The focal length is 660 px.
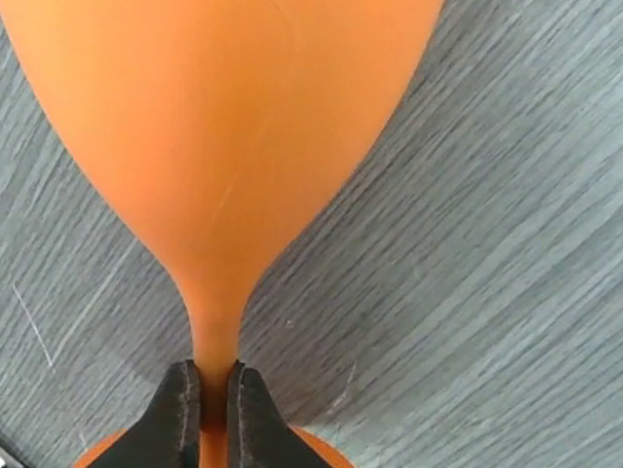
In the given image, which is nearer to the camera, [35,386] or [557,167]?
[557,167]

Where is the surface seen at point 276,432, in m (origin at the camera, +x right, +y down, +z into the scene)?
(-0.005, 0.030, 0.099)

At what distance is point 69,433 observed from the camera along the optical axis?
0.20m

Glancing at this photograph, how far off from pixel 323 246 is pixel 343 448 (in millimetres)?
58

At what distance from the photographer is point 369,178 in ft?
0.53

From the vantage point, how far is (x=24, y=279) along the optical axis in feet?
0.63

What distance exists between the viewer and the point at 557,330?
6.28 inches

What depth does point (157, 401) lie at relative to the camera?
113 mm

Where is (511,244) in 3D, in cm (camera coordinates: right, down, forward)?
(4.5, 0.3, 15.7)

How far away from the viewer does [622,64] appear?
14.4 cm

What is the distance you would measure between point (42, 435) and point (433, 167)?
151 mm

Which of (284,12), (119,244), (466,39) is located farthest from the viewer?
(119,244)

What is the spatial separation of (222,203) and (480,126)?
67mm

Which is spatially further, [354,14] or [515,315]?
[515,315]

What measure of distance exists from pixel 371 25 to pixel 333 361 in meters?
0.10

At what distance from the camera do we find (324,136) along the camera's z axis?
0.11m

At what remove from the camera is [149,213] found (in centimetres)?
11.5

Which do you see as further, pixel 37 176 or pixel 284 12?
pixel 37 176

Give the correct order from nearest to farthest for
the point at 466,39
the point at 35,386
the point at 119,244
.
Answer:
1. the point at 466,39
2. the point at 119,244
3. the point at 35,386

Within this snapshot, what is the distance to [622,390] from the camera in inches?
6.28

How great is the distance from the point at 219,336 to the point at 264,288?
0.04m

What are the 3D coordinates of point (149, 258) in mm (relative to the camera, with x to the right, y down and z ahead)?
(-45, 7, 180)
